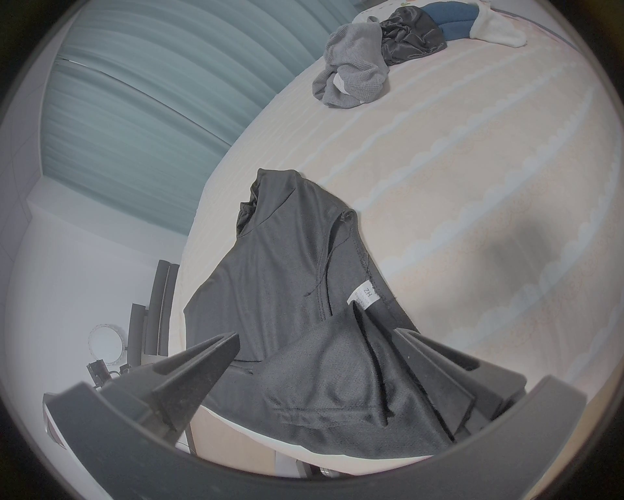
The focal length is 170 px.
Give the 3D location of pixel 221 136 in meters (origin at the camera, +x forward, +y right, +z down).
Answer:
(1.168, -0.780, -0.976)

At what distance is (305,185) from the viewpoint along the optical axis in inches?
9.40

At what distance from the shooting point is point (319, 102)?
0.345 m

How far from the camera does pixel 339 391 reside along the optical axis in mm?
118

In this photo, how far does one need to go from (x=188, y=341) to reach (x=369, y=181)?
0.637 metres

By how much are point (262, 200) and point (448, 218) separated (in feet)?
1.020

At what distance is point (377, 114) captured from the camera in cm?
20.2

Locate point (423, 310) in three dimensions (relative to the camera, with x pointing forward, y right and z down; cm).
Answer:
(11.2, 8.7, 4.7)

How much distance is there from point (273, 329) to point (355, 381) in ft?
0.398

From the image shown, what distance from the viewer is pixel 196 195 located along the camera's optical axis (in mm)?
1607

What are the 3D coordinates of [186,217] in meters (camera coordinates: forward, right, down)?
(1.818, -1.602, -0.408)

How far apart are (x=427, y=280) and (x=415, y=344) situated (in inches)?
2.68

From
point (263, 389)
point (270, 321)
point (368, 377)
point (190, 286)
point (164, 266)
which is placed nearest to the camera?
point (368, 377)

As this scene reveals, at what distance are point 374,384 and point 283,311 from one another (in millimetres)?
130

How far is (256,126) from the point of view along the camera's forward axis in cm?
73.1

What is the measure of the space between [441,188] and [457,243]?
5.4 cm

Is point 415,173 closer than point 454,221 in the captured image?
No

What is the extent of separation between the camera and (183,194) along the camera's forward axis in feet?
5.020

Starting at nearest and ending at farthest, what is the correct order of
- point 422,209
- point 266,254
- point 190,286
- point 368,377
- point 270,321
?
1. point 368,377
2. point 422,209
3. point 270,321
4. point 266,254
5. point 190,286

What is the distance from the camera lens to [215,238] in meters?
0.506

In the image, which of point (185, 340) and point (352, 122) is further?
point (185, 340)

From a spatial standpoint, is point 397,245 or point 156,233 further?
point 156,233

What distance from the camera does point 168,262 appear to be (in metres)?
1.756
